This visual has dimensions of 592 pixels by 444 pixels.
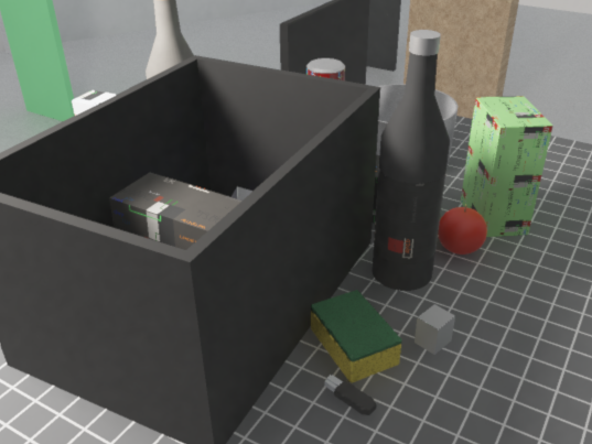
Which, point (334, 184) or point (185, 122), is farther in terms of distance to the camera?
point (185, 122)

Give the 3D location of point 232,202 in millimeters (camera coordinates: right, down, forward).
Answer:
(-70, -22, 699)

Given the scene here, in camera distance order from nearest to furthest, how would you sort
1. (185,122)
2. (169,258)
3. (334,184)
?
(169,258) < (334,184) < (185,122)

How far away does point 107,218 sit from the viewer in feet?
2.430

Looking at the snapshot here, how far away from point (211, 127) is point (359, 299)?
0.333 m

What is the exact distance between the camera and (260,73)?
787 millimetres

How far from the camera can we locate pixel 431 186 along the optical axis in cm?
68.9

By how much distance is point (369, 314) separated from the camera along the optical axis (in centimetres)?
67.5

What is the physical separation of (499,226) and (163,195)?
44.9 centimetres

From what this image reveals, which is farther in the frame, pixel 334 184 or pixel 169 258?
pixel 334 184

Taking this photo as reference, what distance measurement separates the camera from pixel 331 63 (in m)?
1.097

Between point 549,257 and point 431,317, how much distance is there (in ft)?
0.809

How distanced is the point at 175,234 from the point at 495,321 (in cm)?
37.3

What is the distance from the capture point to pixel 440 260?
2.673 ft

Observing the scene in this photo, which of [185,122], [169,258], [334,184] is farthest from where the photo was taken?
[185,122]

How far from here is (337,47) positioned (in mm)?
2295

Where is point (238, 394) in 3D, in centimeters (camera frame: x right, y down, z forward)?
(-5.3, 16.0, 58.2)

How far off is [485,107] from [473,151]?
0.073m

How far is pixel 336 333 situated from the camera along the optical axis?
2.136 feet

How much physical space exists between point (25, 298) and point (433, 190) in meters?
0.427

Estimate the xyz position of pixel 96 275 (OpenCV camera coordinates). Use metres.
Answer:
(-0.161, 0.044, 0.513)

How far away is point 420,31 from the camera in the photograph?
0.640 meters
